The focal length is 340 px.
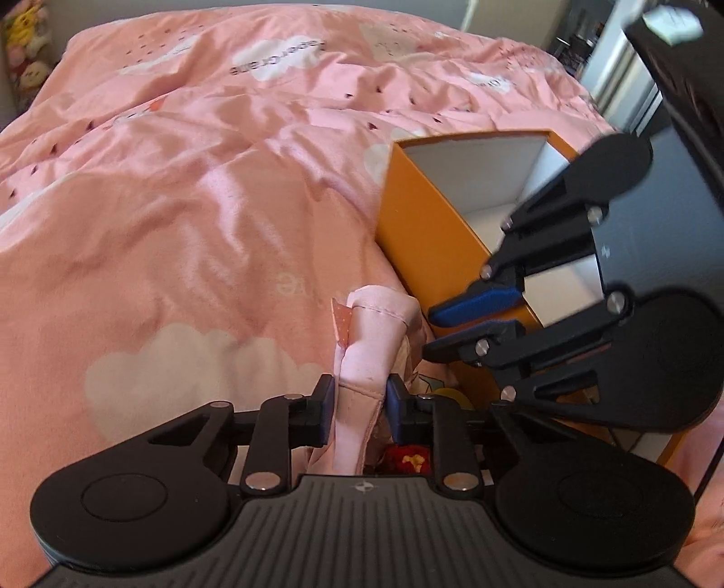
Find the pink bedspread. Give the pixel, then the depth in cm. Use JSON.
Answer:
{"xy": [181, 204], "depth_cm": 21.4}

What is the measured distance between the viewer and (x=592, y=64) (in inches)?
81.18

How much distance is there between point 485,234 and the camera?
36.2 centimetres

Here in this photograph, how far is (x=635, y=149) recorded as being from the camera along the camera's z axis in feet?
0.333

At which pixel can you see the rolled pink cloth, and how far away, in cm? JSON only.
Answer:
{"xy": [373, 344], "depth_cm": 14.8}

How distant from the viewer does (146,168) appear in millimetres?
229

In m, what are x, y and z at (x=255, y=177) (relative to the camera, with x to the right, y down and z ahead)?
(-0.090, -0.104, 0.258)

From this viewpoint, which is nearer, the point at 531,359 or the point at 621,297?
the point at 621,297

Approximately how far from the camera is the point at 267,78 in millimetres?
450

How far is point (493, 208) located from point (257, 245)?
292 millimetres

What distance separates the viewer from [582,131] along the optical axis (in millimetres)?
383

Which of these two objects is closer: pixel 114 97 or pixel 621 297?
pixel 621 297

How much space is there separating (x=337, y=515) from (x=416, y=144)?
259 mm

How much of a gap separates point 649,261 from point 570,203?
0.171 feet

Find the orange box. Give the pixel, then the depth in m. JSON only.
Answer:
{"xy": [421, 235], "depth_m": 0.251}

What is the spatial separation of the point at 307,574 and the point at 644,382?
4.30 inches

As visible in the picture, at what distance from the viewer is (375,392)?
0.136 metres

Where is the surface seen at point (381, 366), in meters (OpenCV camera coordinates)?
(0.007, 0.028, 0.143)

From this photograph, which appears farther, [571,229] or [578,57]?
[578,57]

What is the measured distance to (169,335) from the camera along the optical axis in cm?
15.7
